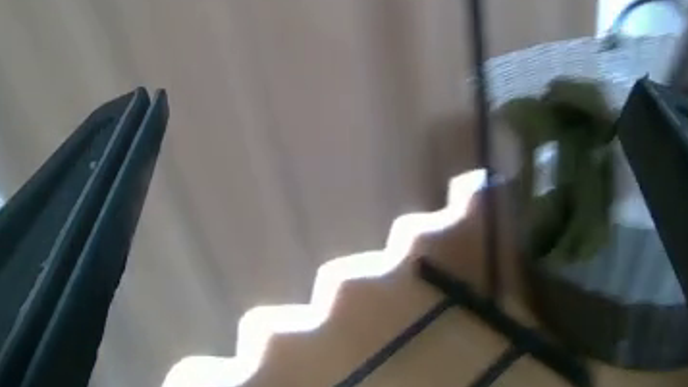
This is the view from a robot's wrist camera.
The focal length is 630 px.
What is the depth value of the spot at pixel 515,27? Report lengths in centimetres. 133.1 cm
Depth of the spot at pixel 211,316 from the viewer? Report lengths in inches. 45.4 in
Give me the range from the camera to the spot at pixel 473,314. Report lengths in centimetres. 122.1 cm
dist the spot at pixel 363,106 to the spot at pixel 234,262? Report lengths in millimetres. 366 mm
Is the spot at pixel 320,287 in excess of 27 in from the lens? Yes
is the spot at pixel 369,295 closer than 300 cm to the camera Yes
